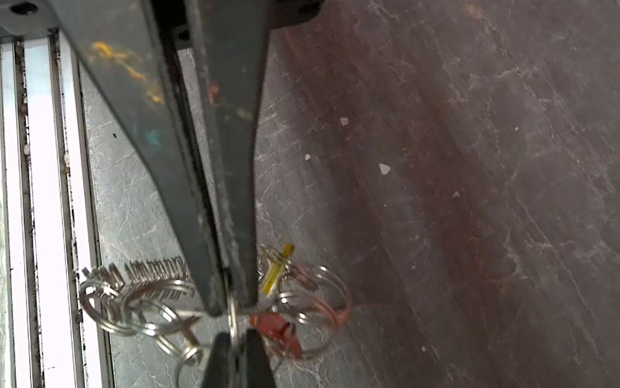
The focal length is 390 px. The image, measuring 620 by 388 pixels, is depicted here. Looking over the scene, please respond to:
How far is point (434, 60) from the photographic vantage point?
1.176 feet

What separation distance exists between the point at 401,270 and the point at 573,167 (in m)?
0.17

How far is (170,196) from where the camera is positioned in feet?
0.26

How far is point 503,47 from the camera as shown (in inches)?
14.77

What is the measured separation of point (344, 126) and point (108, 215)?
20.1 cm

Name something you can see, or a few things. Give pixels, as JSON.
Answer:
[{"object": "keyring", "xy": [139, 314]}]

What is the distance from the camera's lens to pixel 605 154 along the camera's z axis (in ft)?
1.25

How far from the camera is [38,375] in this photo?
0.26 m

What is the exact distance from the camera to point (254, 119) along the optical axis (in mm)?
79

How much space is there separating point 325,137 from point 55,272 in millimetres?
232

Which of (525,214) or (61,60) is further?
(525,214)

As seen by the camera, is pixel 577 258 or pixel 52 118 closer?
pixel 52 118

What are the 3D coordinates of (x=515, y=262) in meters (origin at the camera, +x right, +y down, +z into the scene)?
(0.152, 0.045, 0.349)

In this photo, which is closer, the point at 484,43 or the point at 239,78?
the point at 239,78

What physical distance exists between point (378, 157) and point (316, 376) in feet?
0.53

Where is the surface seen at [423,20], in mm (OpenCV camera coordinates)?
(100, -149, 361)

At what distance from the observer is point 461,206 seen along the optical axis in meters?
0.34

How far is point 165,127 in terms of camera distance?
0.242 feet
